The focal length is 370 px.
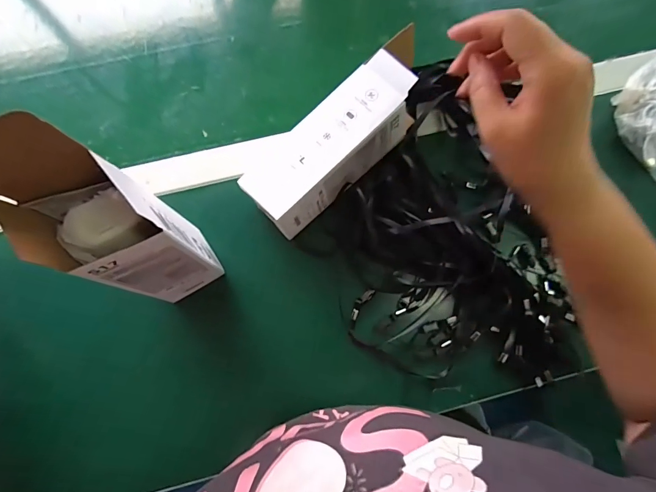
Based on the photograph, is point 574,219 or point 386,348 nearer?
point 574,219

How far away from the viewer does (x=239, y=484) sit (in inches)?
8.59

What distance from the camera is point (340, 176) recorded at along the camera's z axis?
1.220 ft

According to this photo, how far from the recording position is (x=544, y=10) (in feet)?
1.523

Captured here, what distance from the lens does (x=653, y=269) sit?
0.251 meters

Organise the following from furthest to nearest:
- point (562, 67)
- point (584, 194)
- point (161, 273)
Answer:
point (161, 273), point (584, 194), point (562, 67)

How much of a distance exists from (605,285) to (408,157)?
22.8 cm

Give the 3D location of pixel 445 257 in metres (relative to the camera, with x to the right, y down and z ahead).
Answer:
(0.123, 0.012, 0.383)

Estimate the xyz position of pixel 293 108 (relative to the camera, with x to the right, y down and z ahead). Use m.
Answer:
(-0.042, -0.166, 0.442)

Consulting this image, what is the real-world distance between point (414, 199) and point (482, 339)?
0.539ft

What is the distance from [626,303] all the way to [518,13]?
0.209m

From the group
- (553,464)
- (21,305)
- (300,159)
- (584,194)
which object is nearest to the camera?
(553,464)

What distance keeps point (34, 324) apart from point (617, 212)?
0.570 meters

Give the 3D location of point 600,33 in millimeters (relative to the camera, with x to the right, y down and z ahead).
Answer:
(346, -270, 464)

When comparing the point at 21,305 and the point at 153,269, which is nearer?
the point at 153,269

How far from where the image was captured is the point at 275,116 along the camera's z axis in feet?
1.437

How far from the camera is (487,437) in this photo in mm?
197

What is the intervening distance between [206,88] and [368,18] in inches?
8.94

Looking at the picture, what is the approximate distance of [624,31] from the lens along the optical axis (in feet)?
1.536

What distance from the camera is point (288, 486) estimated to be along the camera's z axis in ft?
0.671

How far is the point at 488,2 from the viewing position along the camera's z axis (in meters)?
0.476

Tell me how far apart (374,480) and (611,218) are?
0.229m

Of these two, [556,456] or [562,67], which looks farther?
[562,67]
